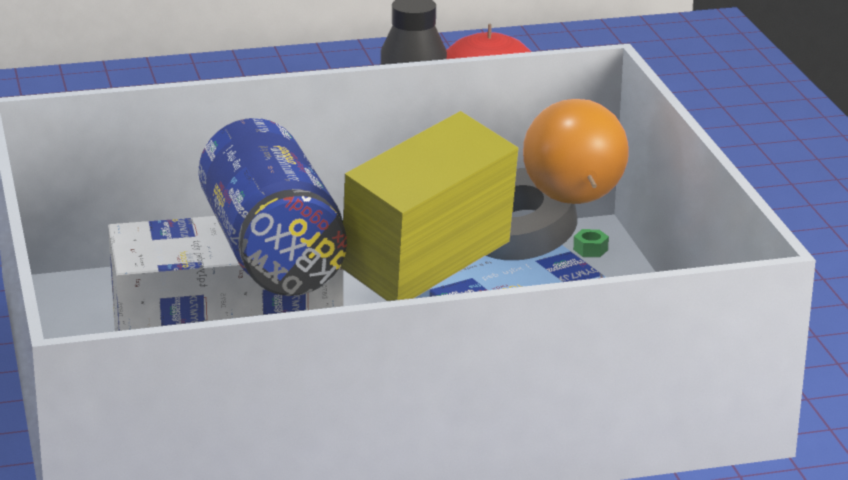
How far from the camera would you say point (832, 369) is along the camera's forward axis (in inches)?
50.76

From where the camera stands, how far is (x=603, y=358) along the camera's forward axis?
1147mm

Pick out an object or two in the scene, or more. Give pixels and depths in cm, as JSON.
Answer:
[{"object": "block", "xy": [428, 207], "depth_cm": 115.2}]

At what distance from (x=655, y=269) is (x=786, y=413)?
8.44 inches

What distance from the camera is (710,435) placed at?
1186 mm

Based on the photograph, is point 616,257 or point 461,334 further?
point 616,257

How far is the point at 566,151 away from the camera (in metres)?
1.291

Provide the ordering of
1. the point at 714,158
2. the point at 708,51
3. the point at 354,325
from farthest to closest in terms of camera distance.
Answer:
the point at 708,51 → the point at 714,158 → the point at 354,325

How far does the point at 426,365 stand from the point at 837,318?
33.1cm

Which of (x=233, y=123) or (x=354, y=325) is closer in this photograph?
(x=354, y=325)

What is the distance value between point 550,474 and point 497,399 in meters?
0.058

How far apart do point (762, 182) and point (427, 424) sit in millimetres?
454

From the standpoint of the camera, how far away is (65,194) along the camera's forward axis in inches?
53.39

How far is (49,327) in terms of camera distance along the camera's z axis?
51.85 inches

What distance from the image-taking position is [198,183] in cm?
137.4

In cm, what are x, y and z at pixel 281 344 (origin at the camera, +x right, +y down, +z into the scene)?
(-7.0, 5.1, 109.7)

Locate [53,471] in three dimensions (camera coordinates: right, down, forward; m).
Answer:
(-0.182, 0.114, 1.098)

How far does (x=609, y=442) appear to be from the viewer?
117.2cm
